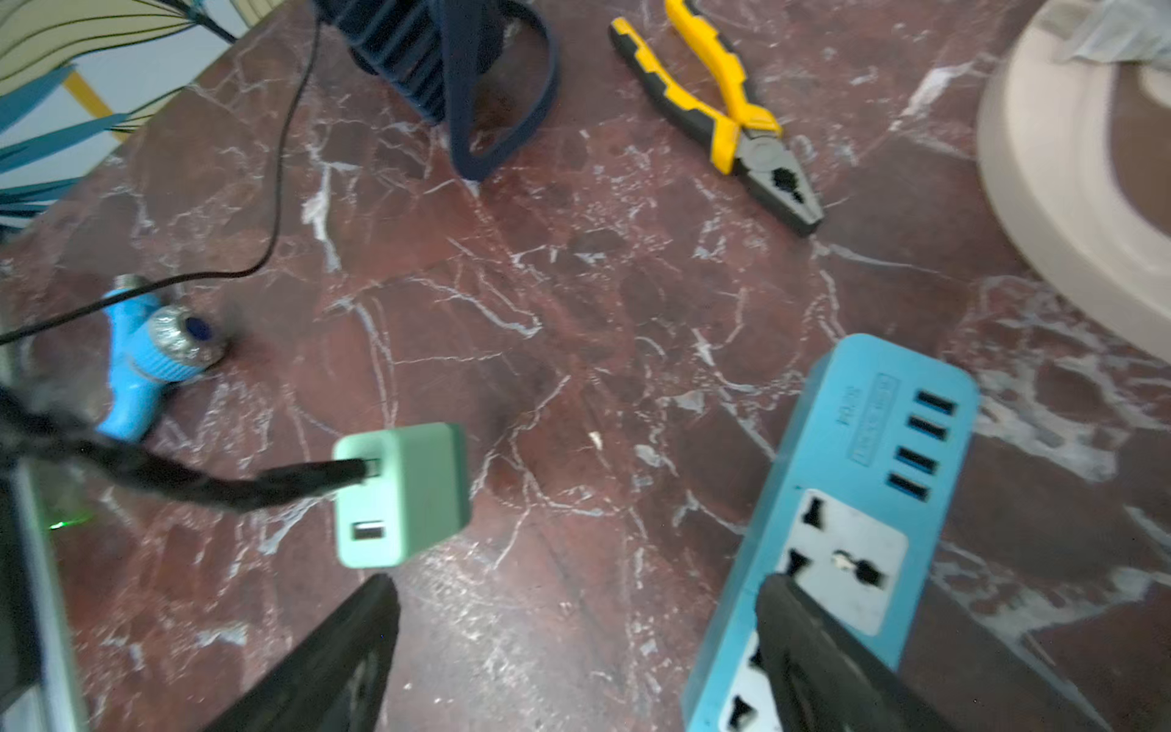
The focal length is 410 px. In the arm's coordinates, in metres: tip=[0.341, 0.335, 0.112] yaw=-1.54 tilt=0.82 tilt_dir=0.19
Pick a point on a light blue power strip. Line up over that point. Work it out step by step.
Light blue power strip: pixel (856, 507)
Where the gripper would land: (614, 558)
Gap right in the image ≈ 0.091 m
Gap up in the image ≈ 0.020 m
Image right, in the arm's axes = (cos(yaw), sin(yaw)) = (cos(-1.54), sin(-1.54)) = (0.031, -1.000)
Image up, in the arm's axes = (-sin(yaw), cos(yaw)) = (1.000, 0.031)
Move = gap right × image right + gap up × image up = 0.091 × (0.031, -1.000) + 0.020 × (1.000, 0.031) = (0.023, -0.090) m
Target = tip + move = (0.341, 0.335) + (0.023, -0.090) = (0.364, 0.245) m
Length of the move = √(0.023² + (-0.090)²) = 0.093 m
Lined up to begin with (within 0.02 m)? 0.093 ≥ 0.02, so no
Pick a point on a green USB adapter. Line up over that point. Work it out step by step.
Green USB adapter: pixel (403, 495)
Where the gripper would land: (614, 558)
Gap right in the image ≈ -0.066 m
Gap up in the image ≈ 0.022 m
Image right, in the arm's axes = (cos(yaw), sin(yaw)) = (cos(-1.54), sin(-1.54)) = (0.031, -1.000)
Image up, in the arm's axes = (-sin(yaw), cos(yaw)) = (1.000, 0.031)
Move = gap right × image right + gap up × image up = -0.066 × (0.031, -1.000) + 0.022 × (1.000, 0.031) = (0.020, 0.067) m
Target = tip + move = (0.341, 0.335) + (0.020, 0.067) = (0.361, 0.402) m
Length of the move = √(0.020² + 0.067²) = 0.070 m
Lined up to begin with (within 0.02 m)? 0.070 ≥ 0.02, so no
